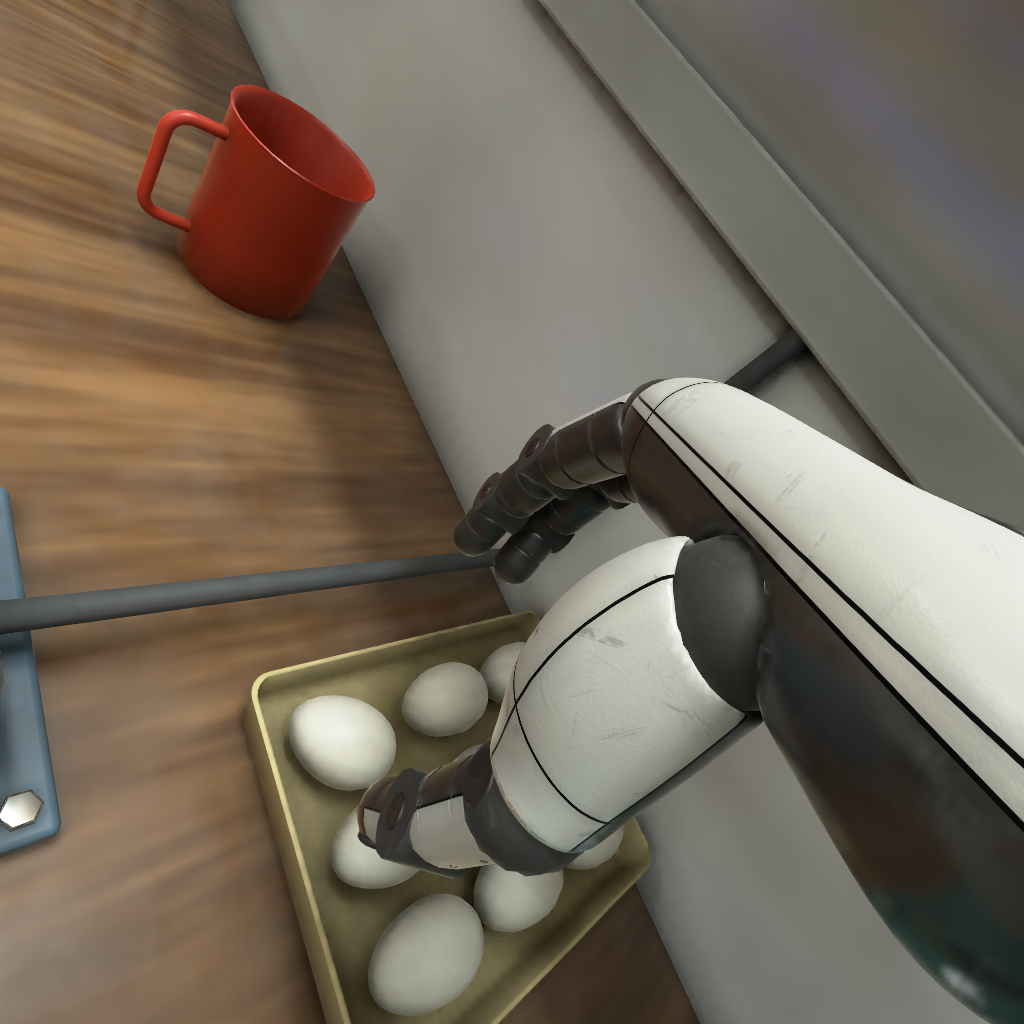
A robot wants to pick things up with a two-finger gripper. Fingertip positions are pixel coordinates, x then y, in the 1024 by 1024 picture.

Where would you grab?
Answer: [[408, 663], [458, 756]]

